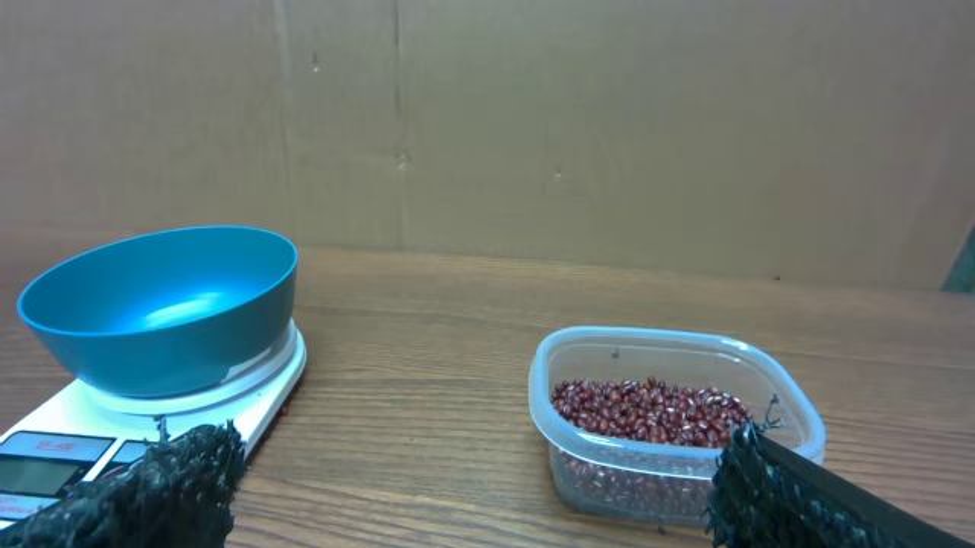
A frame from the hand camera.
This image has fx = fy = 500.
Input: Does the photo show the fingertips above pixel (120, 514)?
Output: Yes
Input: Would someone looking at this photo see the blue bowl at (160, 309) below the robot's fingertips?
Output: No
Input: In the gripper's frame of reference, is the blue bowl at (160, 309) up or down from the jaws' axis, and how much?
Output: Down 12.4 cm
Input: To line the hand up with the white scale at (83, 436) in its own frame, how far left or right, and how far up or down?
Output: Left 25.5 cm, then down 15.3 cm
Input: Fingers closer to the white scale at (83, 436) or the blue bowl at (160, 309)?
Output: The white scale
